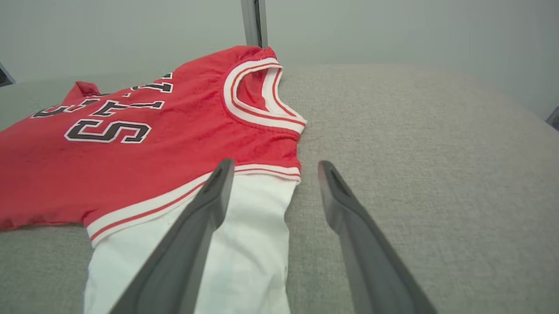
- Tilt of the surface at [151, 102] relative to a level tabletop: 9°
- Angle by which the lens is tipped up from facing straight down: 47°
